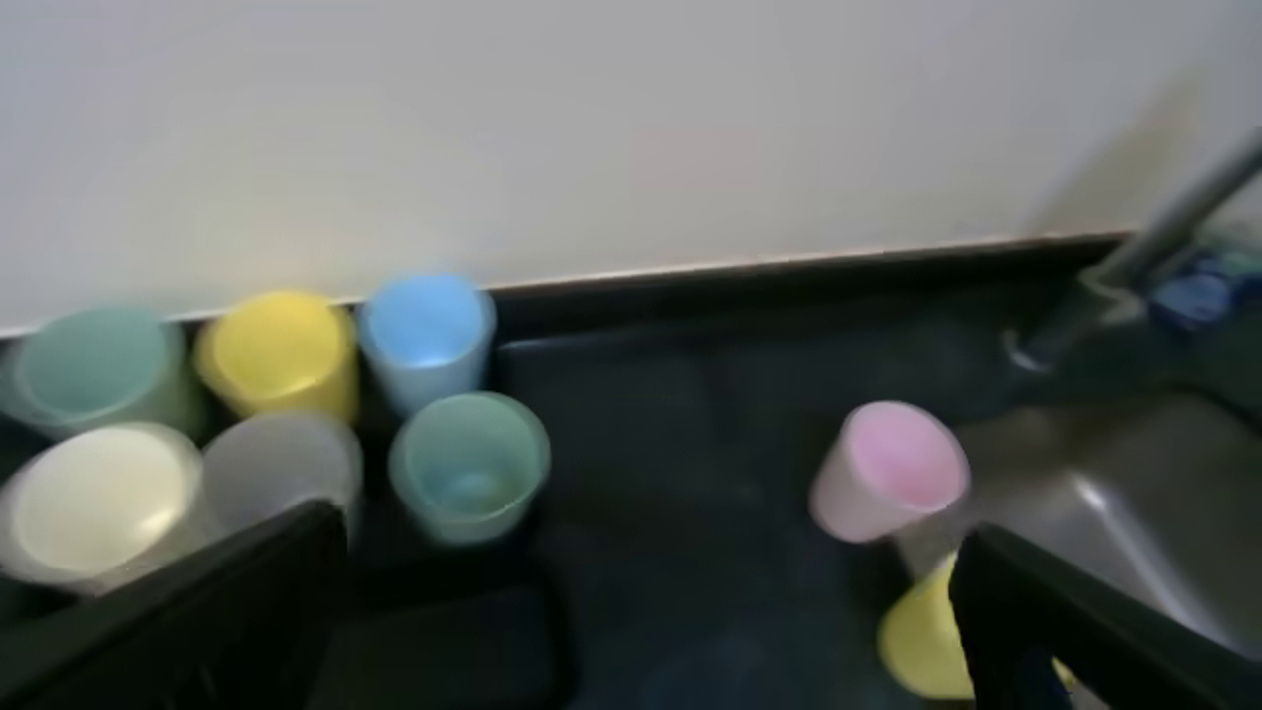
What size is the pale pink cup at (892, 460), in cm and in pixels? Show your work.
Actual size: about 10.0 cm
Opposite edges: (812, 498), (951, 434)
Size in pixels = sqrt((951 - 812)^2 + (498 - 434)^2) = 153 px
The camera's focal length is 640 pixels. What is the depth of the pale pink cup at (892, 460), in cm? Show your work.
Distance from the camera = focal length * actual size / size in pixels = 640 * 10.0 / 153 = 41.8 cm
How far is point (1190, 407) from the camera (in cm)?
62.0
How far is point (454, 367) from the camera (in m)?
0.36
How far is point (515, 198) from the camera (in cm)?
39.3
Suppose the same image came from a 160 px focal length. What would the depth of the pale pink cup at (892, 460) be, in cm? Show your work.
Distance from the camera = focal length * actual size / size in pixels = 160 * 10.0 / 153 = 10.5 cm
